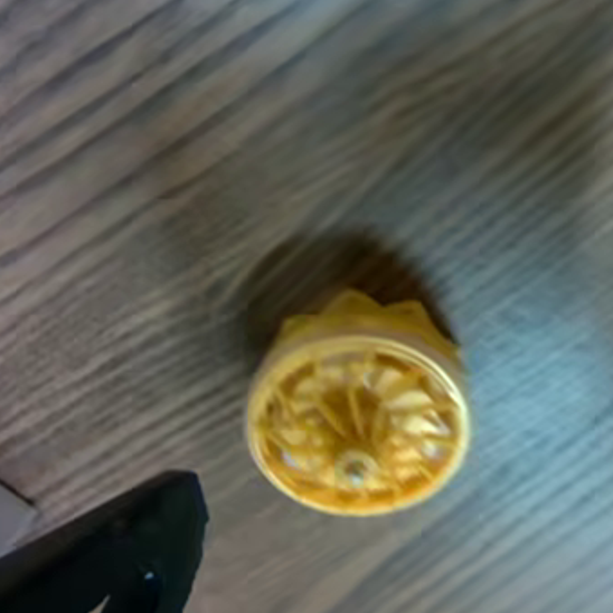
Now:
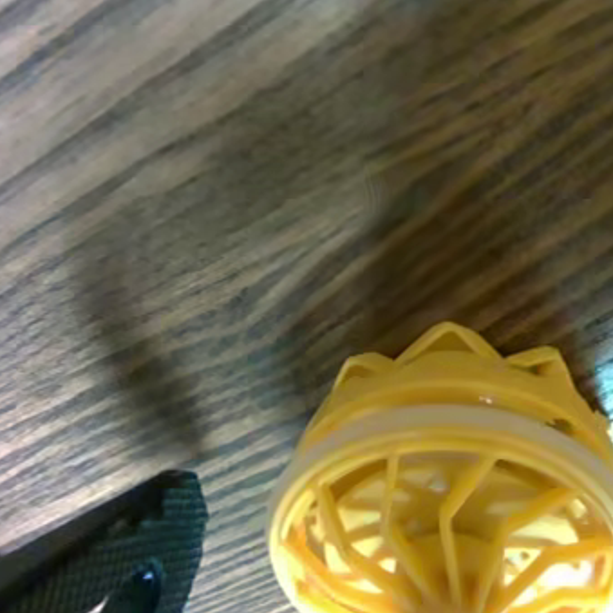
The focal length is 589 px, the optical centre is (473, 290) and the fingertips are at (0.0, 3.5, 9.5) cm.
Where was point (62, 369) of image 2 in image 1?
[90, 348]
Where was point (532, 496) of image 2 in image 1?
[401, 376]
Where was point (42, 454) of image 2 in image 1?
[73, 415]
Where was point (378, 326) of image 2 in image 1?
[304, 297]
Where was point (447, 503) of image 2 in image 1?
[351, 385]
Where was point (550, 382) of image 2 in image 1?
[415, 318]
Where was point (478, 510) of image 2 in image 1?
[369, 388]
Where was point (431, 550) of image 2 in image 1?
[345, 412]
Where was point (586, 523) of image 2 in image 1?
[435, 389]
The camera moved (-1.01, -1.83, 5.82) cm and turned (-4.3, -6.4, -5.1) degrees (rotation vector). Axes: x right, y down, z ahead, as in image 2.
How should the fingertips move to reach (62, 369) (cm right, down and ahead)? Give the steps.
Same point in image 1: (90, 348)
Lens distortion: small
Without the rotation = (90, 348) rotated by (4.3, 6.4, 5.1) degrees = (177, 272)
Disparity in x = 177 - 62 = 115 px
Pixels from centre = 177 - 473 = -296 px
Depth = (focal length * move right - pixels from centre * move ahead) / disparity = (589 * (-1.01) - (-296) * 5.82) / 115 = (-594.89 - (-1722.72)) / 115 = 1127.83 / 115 = 9.8 cm
Right of the camera = (x - centre x) * depth / focal length = (62 - 473) * 9.8 / 589 = -6.8 cm
Down from the camera = (y - centre y) * depth / focal length = (369 - 290) * 9.8 / 589 = 1.3 cm
From the fingertips = (right, down, depth) - fingertips = (-6.8, 1.3, 9.8) - (0.0, 3.5, 9.5) = (-6.8, -2.2, 0.3) cm
Between the fingers? no
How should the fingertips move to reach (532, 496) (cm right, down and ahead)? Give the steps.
Same point in image 1: (401, 376)
Lens distortion: small
Without the rotation = (401, 376) rotated by (4.3, 6.4, 5.1) degrees = (462, 327)
Disparity in y = 327 - 496 = -169 px
Pixels from centre = 327 - 290 = 37 px
Depth = (focal length * move down - pixels from centre * move ahead) / disparity = (589 * (-1.83) - 37 * 5.82) / (-169) = (-1077.87 - 215.34) / (-169) = -1293.21 / (-169) = 7.7 cm
Right of the camera = (x - centre x) * depth / focal length = (532 - 473) * 7.7 / 589 = 0.8 cm
Down from the camera = (y - centre y) * depth / focal length = (496 - 290) * 7.7 / 589 = 2.7 cm
From the fingertips = (right, down, depth) - fingertips = (0.8, 2.7, 7.7) - (0.0, 3.5, 9.5) = (0.8, -0.8, -1.8) cm
Between the fingers? maybe
